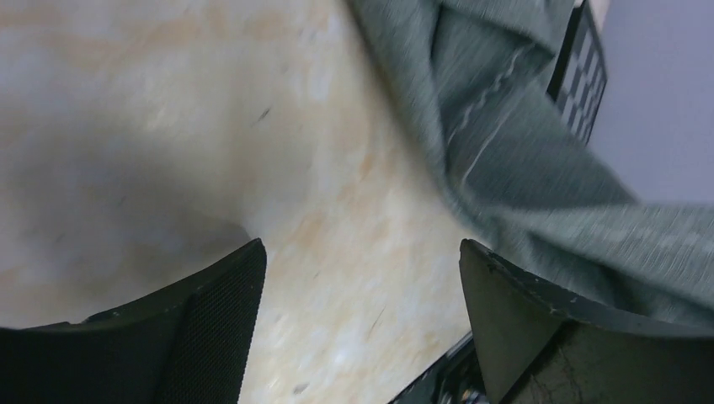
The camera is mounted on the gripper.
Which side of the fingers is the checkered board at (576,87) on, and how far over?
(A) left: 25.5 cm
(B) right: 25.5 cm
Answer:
(B)
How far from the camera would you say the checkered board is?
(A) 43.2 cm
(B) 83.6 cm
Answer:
(A)
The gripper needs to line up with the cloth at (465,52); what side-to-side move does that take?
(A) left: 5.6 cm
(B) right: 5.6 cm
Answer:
(B)
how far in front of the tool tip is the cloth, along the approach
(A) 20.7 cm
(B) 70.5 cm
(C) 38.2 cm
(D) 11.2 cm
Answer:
(D)
